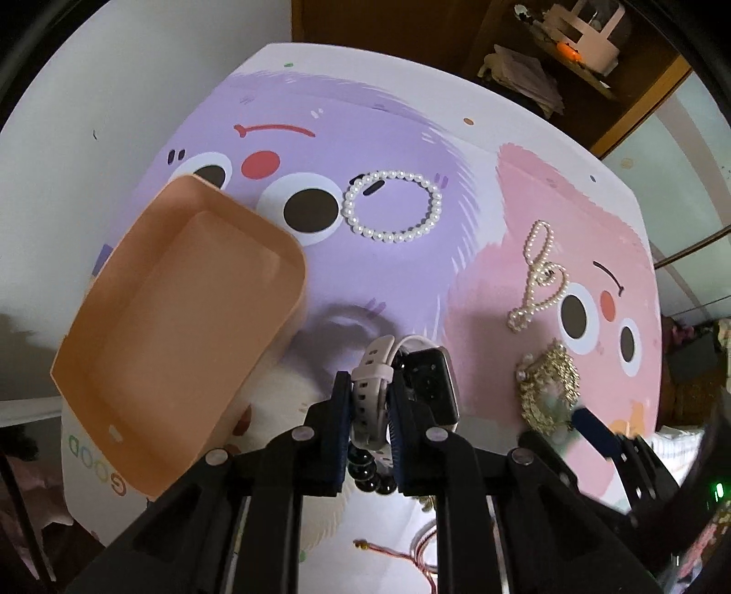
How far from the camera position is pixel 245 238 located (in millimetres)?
181

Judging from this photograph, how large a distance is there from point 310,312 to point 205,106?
0.887ft

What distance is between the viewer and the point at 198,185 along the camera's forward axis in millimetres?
149

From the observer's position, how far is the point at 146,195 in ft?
0.599

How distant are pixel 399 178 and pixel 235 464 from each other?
8.66 inches

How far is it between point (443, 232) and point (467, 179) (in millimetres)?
69

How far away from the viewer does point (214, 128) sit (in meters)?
0.206

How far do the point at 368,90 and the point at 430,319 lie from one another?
0.254 m

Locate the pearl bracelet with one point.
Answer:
(393, 206)

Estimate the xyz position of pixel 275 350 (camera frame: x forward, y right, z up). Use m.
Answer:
(0.147, -0.048, -0.022)

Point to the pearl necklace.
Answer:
(539, 278)

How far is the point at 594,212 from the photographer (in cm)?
24.8

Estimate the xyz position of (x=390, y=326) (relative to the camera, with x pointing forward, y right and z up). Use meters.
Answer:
(0.183, 0.017, -0.011)

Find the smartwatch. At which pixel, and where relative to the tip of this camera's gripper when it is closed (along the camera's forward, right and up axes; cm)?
(430, 384), offset (0.5, 3.4, -0.3)

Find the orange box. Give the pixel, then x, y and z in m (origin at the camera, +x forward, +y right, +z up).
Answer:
(178, 338), at (0.161, -0.126, -0.019)

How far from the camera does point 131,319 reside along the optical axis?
157mm

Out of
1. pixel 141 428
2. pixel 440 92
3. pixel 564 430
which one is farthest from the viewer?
pixel 440 92

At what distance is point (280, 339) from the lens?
0.468 feet

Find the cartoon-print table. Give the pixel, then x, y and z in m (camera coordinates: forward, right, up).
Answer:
(402,283), at (0.191, 0.026, 0.018)

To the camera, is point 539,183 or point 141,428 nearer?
point 141,428

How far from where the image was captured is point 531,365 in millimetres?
189

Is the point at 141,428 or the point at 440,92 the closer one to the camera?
the point at 141,428
